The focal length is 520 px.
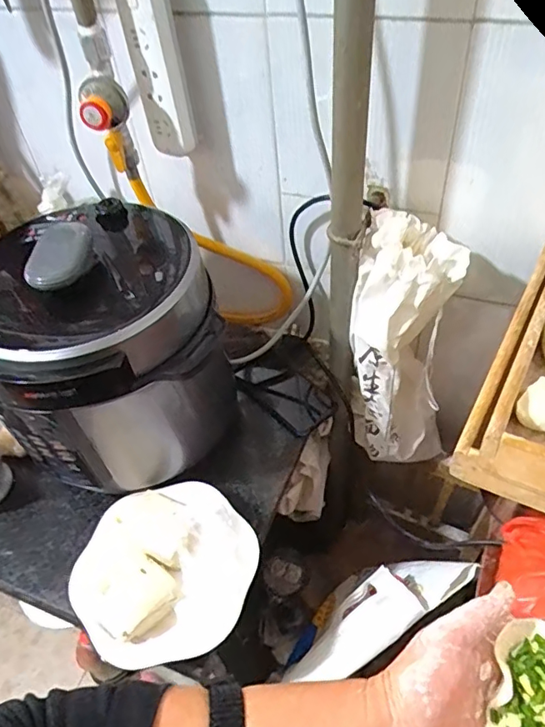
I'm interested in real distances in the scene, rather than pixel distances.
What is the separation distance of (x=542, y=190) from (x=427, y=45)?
21.0 cm

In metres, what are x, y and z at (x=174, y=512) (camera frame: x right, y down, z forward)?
(-0.109, 0.166, 0.576)

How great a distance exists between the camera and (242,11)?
0.561 metres

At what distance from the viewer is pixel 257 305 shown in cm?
95.4

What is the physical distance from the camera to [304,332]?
2.653 feet

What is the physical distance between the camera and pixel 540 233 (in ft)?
2.051

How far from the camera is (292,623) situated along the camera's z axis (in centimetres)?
88.6

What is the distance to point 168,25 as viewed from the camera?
22.05 inches

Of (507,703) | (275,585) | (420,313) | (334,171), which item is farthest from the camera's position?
(275,585)

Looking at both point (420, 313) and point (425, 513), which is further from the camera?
point (425, 513)

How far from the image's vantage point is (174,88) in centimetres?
59.0

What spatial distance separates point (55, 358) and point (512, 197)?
0.517m

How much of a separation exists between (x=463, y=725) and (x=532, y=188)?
53.6 cm

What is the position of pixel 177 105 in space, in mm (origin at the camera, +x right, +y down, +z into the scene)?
(-106, -286, 601)

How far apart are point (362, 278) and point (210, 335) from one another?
19.3cm

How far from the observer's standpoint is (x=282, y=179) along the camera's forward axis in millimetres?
662

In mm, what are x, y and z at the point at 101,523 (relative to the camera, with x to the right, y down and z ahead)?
(-202, 189, 612)

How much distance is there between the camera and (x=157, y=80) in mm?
580

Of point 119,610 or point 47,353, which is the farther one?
point 119,610

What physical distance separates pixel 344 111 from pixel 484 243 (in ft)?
0.806

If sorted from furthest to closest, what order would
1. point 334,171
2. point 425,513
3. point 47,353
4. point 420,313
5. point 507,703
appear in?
point 425,513, point 420,313, point 334,171, point 47,353, point 507,703

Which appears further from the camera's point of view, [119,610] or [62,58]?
[62,58]

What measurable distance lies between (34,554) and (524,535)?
1.826 feet
